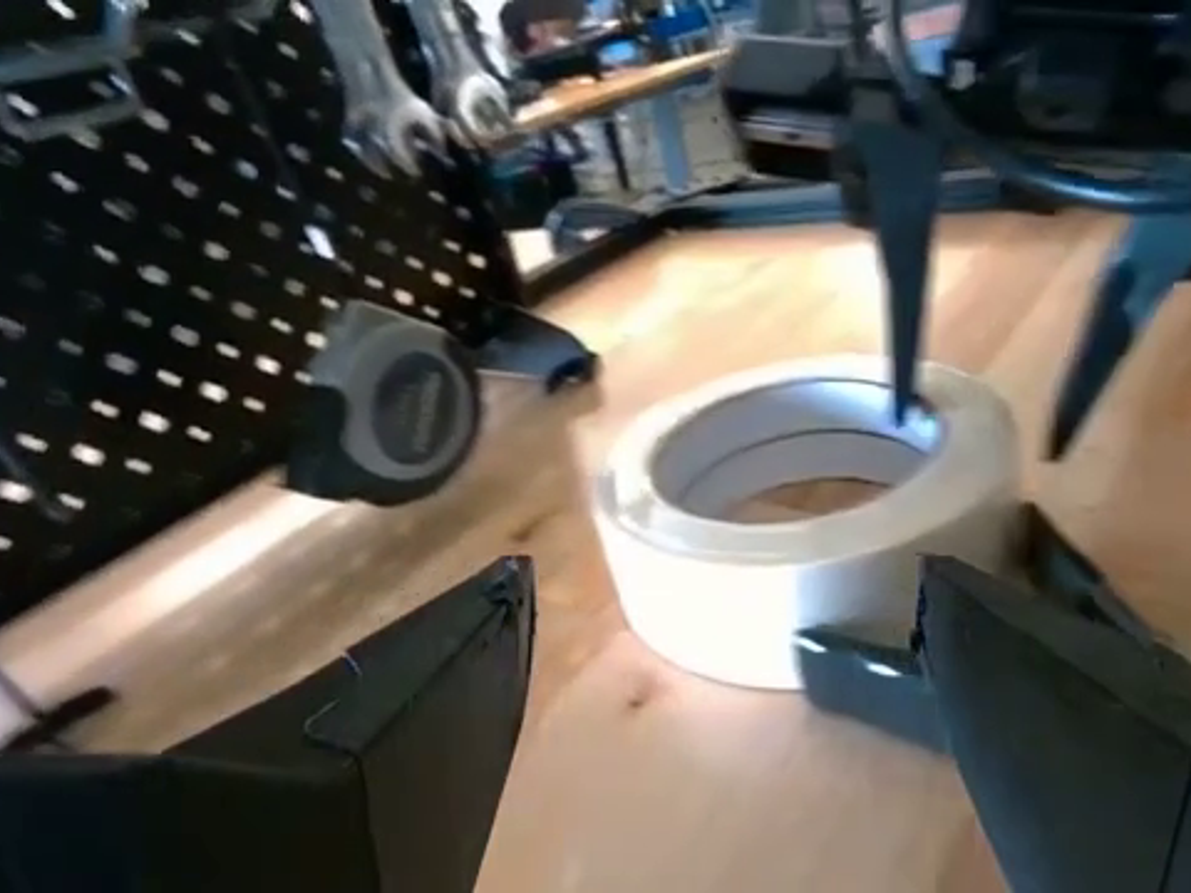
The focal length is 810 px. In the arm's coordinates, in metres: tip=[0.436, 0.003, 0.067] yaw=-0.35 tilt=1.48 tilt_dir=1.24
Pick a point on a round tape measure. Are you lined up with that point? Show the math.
Round tape measure: pixel (380, 417)
Going straight down, the gripper lands: below the image
Offset right in the image ≈ -0.109 m
Offset up in the image ≈ 0.153 m
Image right, in the arm's axes = (cos(yaw), sin(yaw)) = (cos(-0.35), sin(-0.35)) = (0.939, -0.343)
Image up, in the arm's axes = (-sin(yaw), cos(yaw)) = (0.343, 0.939)
Move = offset right · image right + offset up · image up = -0.109 · (0.939, -0.343) + 0.153 · (0.343, 0.939) = (-0.050, 0.181) m
Target = tip + move = (0.436, 0.003) + (-0.050, 0.181) = (0.386, 0.184) m
Distance to move = √((-0.050)² + 0.181²) = 0.188 m
Lined up (within 0.02 m)? 0.188 ≥ 0.02, so no
